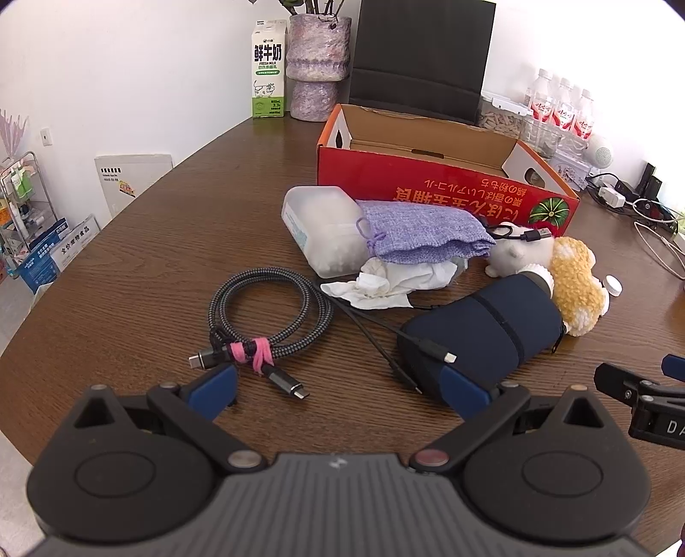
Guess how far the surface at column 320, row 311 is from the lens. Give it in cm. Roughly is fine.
24cm
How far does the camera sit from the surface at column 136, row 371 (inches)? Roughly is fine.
8in
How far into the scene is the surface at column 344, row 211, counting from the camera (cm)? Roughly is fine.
26cm
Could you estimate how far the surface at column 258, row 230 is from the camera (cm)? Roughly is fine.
32cm
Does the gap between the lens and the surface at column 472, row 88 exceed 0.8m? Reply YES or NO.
NO
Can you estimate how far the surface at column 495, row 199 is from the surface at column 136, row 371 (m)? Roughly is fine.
0.39m
